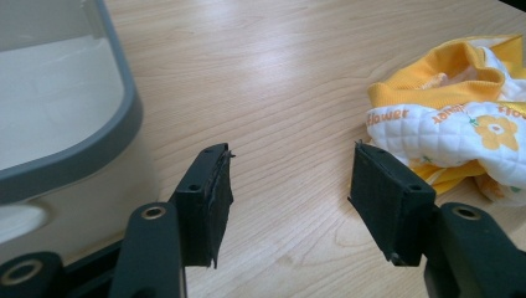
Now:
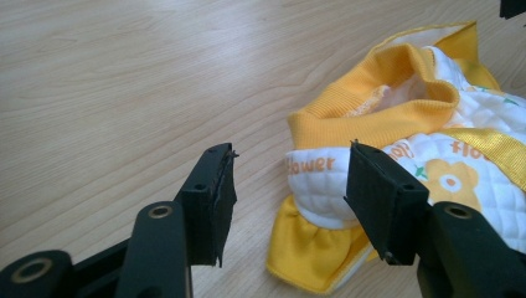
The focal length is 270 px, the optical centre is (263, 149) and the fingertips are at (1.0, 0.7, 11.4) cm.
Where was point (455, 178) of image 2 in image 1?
[499, 126]
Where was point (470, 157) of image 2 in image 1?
[512, 115]
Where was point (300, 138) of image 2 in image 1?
[380, 100]
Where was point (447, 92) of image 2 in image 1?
[494, 76]
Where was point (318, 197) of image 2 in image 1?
[393, 139]
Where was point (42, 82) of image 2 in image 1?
[173, 59]
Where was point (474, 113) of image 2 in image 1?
[516, 95]
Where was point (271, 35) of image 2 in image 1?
[341, 40]
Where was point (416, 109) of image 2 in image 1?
[469, 87]
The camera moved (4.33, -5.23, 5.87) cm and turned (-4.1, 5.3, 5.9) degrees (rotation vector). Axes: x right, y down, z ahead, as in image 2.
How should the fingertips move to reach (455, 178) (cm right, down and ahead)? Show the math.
In image 1: (499, 126)
Lens distortion: small
Corrected for the turn = (499, 126) rotated by (4.1, -5.3, -5.9) degrees = (456, 87)
Shift in y = 87 - 178 = -91 px
Pixels from centre = 87 - 149 = -62 px
Depth = (focal length * move down - pixels from centre * move ahead) / shift = (270 * (-5.23) - (-62) * 5.87) / (-91) = (-1412.1 - (-363.94)) / (-91) = -1048.16 / (-91) = 11.5 cm
Right of the camera = (x - centre x) * depth / focal length = (455 - 263) * 11.5 / 270 = 8.2 cm
Down from the camera = (y - centre y) * depth / focal length = (178 - 149) * 11.5 / 270 = 1.2 cm
Offset = (right, down, depth) - fingertips = (8.2, 1.2, 11.5) - (1.0, 0.7, 11.4) = (7.2, 0.5, 0.1) cm
Would closing now pinch that exact spot? no
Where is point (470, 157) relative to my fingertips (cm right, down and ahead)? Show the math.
In image 1: (512, 115)
Lens distortion: small
Corrected for the turn = (512, 115) rotated by (4.1, -5.3, -5.9) degrees = (467, 76)
Shift in y = 76 - 157 = -81 px
Pixels from centre = 76 - 149 = -73 px
Depth = (focal length * move down - pixels from centre * move ahead) / shift = (270 * (-5.23) - (-73) * 5.87) / (-81) = (-1412.1 - (-428.51)) / (-81) = -983.59 / (-81) = 12.1 cm
Right of the camera = (x - centre x) * depth / focal length = (470 - 263) * 12.1 / 270 = 9.3 cm
Down from the camera = (y - centre y) * depth / focal length = (157 - 149) * 12.1 / 270 = 0.4 cm
Offset = (right, down, depth) - fingertips = (9.3, 0.4, 12.1) - (1.0, 0.7, 11.4) = (8.3, -0.3, 0.7) cm
Would closing now pinch that exact spot? no
